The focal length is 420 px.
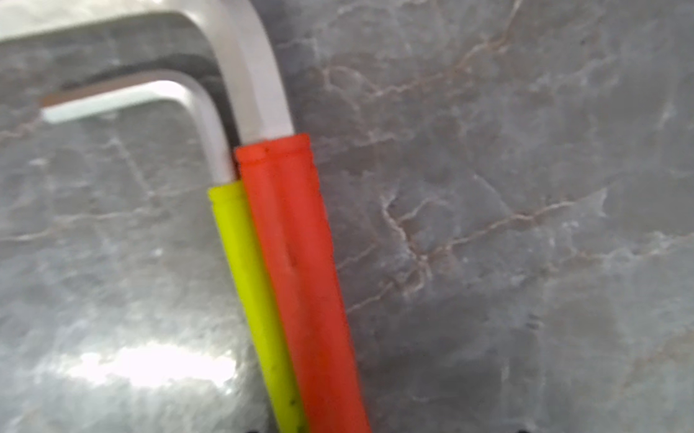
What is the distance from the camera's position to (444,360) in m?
0.096

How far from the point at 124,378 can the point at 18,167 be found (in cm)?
4.6

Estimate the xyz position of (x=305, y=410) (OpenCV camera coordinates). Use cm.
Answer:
(-0.8, 3.8, 8.8)

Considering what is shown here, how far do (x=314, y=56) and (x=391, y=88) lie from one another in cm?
1.6

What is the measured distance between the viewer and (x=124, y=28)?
8.3 centimetres

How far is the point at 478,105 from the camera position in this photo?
8.5cm

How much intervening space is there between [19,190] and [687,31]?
140 millimetres

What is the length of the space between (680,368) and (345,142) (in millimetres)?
98

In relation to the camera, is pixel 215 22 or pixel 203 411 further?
pixel 203 411

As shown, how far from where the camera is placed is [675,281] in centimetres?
9.3

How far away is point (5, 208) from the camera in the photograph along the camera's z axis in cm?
9.0

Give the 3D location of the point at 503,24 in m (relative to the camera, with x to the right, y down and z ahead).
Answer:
(0.032, -0.036, 0.082)

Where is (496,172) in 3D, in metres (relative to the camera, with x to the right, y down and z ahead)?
(0.033, -0.009, 0.088)

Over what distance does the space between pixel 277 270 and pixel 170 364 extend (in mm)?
38

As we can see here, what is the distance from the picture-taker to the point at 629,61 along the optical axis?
0.273 feet

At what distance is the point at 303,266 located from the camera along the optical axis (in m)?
0.079

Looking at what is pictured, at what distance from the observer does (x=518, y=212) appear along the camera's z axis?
9.0cm

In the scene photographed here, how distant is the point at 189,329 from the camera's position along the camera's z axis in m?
0.095
